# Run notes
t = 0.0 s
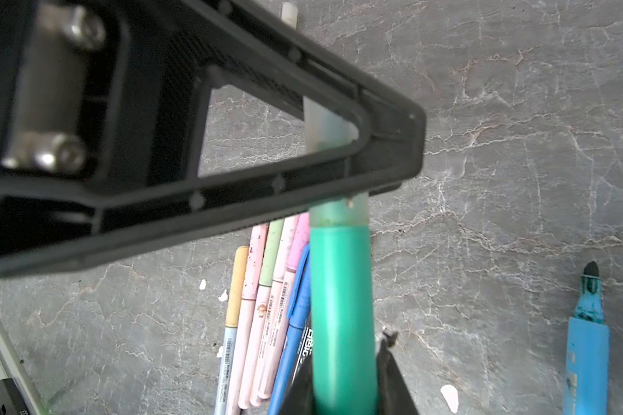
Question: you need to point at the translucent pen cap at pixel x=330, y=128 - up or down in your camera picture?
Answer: up

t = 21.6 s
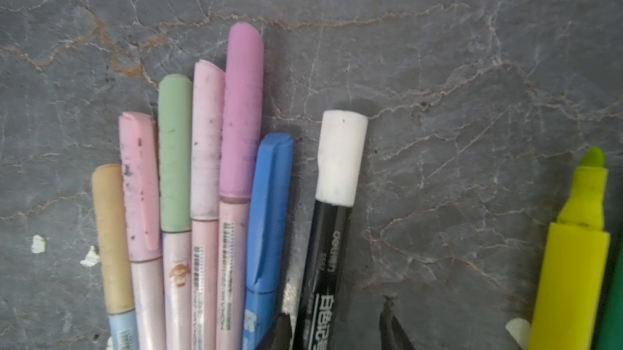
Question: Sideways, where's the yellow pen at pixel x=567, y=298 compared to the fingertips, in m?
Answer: 0.079 m to the right

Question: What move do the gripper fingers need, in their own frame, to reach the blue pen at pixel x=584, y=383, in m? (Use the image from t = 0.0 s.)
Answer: 0.105 m to the right, 0.043 m down, 0.024 m forward

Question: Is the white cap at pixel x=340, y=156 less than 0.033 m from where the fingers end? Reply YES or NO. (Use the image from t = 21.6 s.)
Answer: NO

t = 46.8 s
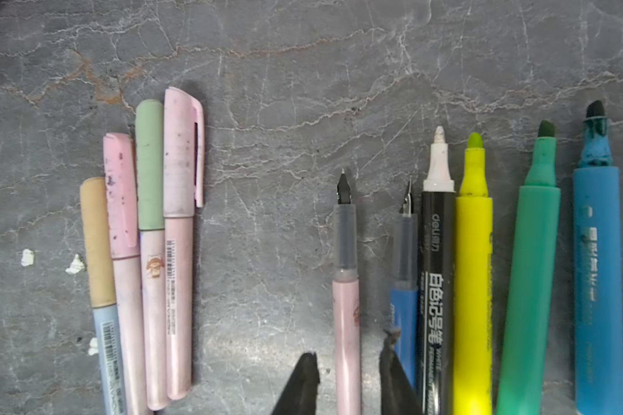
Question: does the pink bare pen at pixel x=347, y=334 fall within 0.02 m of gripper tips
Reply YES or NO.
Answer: NO

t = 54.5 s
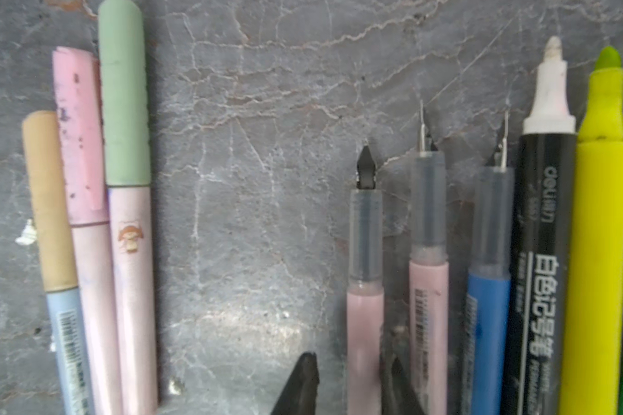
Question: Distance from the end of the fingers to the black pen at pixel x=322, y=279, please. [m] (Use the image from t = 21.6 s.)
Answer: about 0.019 m

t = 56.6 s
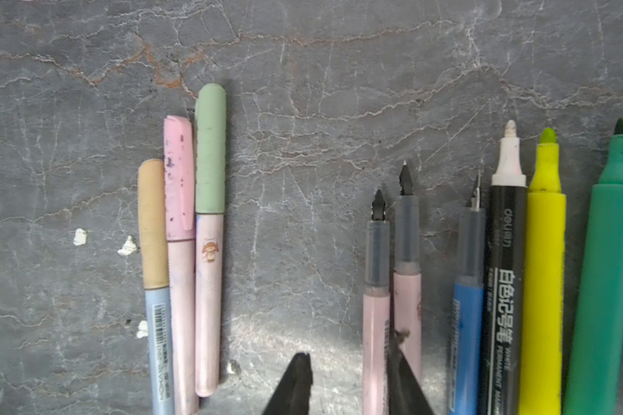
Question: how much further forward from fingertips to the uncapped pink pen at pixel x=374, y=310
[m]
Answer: about 0.036 m

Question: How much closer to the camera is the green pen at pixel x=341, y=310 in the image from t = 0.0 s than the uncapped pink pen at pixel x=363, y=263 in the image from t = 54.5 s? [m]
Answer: 0.026 m

